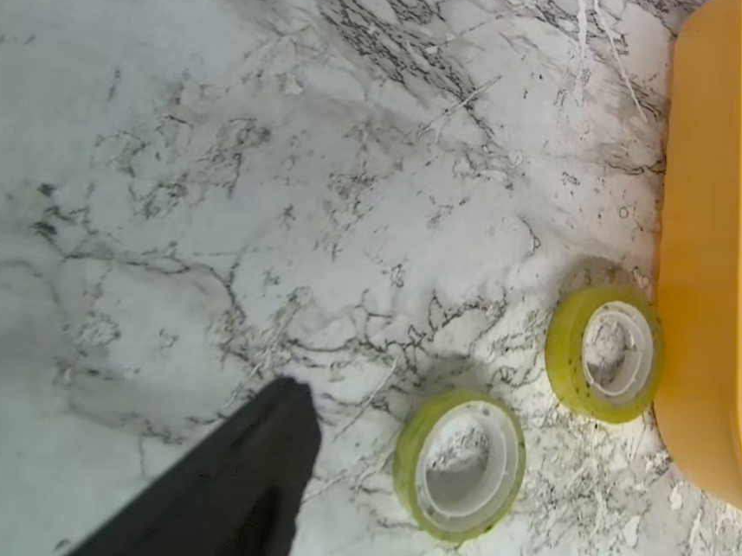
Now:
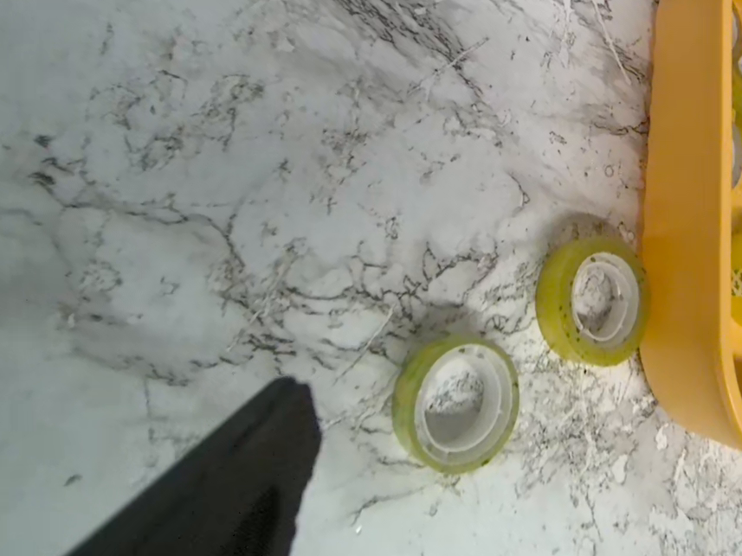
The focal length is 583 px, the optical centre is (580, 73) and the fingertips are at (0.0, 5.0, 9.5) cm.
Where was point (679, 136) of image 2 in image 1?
[697, 178]
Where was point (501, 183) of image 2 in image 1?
[512, 227]
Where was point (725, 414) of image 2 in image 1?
[740, 478]
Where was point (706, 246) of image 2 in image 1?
[723, 291]
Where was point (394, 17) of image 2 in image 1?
[405, 57]
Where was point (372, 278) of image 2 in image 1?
[376, 328]
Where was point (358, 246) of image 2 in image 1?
[362, 295]
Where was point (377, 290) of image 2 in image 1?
[380, 341]
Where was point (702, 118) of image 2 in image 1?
[720, 157]
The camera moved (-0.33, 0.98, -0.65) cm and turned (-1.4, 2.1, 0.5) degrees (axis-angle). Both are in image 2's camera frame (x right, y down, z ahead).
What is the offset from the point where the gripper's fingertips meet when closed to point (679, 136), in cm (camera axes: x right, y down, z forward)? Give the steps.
In image 1: (697, 178)
Lens distortion: small, but non-square pixels can throw off triangulation
Estimated depth ≈ 26.0 cm
Right of the camera ≈ 4.4 cm
Down from the camera ≈ 2.6 cm
Offset = (right, down, depth) − fingertips = (4.4, 2.6, 26.0) − (0.0, 5.0, 9.5) = (4.4, -2.4, 16.5) cm
Between the fingers? no
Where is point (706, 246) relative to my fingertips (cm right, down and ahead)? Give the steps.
In image 1: (723, 291)
Lens distortion: small, but non-square pixels can throw off triangulation
Estimated depth ≈ 22.2 cm
Right of the camera ≈ 4.8 cm
Down from the camera ≈ 6.2 cm
Offset = (right, down, depth) − fingertips = (4.8, 6.2, 22.2) − (0.0, 5.0, 9.5) = (4.8, 1.2, 12.7) cm
Between the fingers? no
